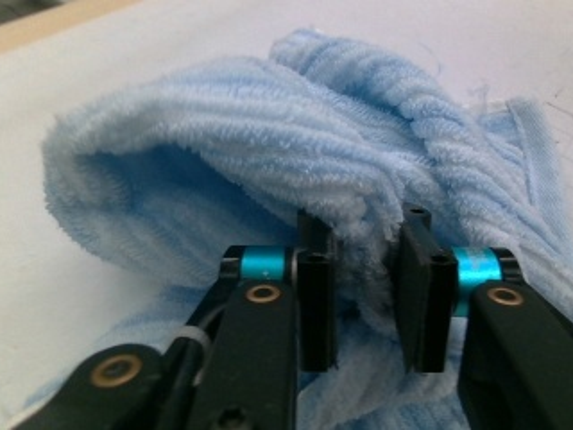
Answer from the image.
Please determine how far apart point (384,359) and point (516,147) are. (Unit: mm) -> 155
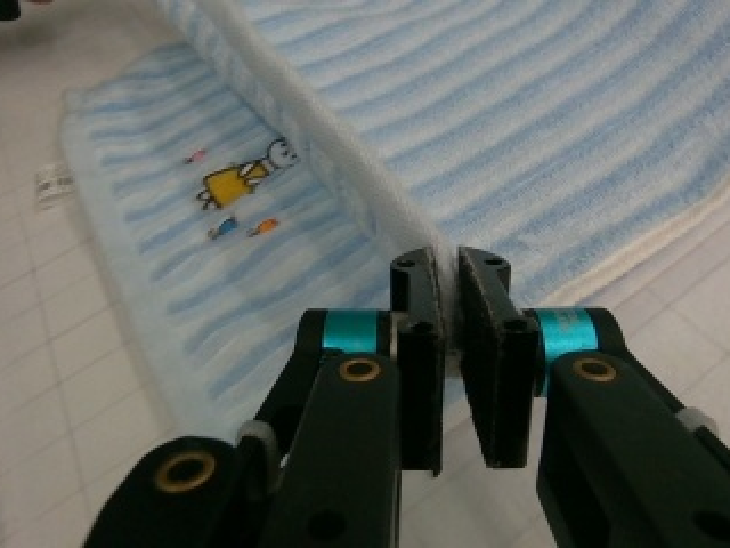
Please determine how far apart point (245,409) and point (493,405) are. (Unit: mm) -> 92
